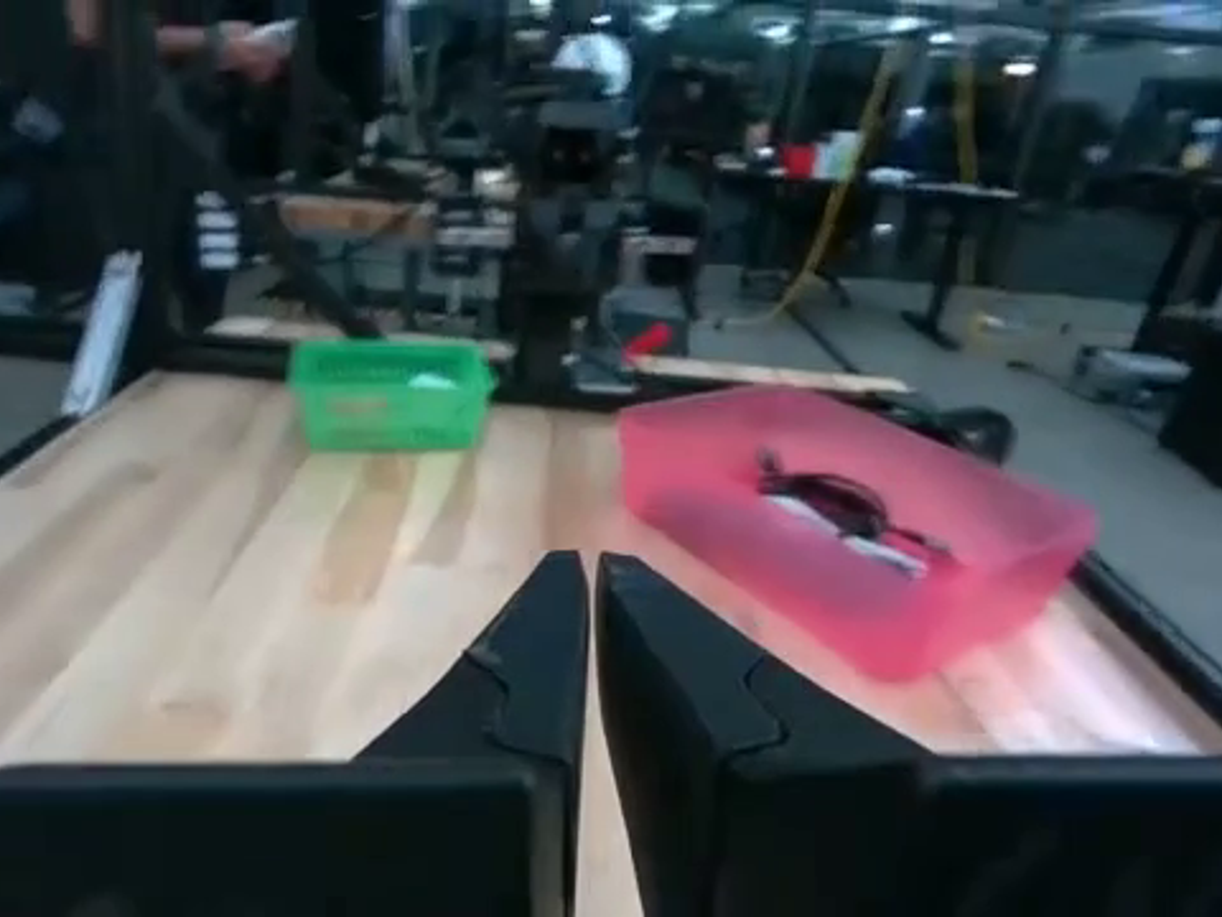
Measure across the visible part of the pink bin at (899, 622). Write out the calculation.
Actual span ≈ 26.9 cm
Edge pixels: (618, 434), (1034, 615)
Apparent span = sqrt((1034 - 618)^2 + (615 - 434)^2) = 454 px
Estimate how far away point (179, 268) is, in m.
0.746
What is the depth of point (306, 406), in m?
0.619
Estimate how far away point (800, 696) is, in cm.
6.7
